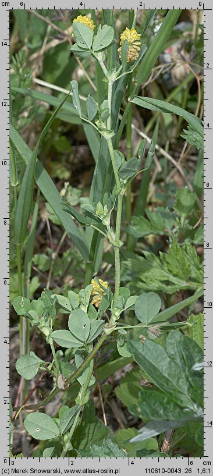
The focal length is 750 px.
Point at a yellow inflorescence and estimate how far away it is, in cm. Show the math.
Location: (131, 43)
Opposite edges: (130, 61), (131, 28)
Size in pixels = √((131 - 130)² + (61 - 28)²) = 33 px
Real size ≈ 1.2 cm
Distance from the camera = focal length × real size / size in pixels = 750 × 1.2 / 33 = 27.3 cm
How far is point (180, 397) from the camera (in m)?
0.23
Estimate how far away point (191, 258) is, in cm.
31.1
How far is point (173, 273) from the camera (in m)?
0.31
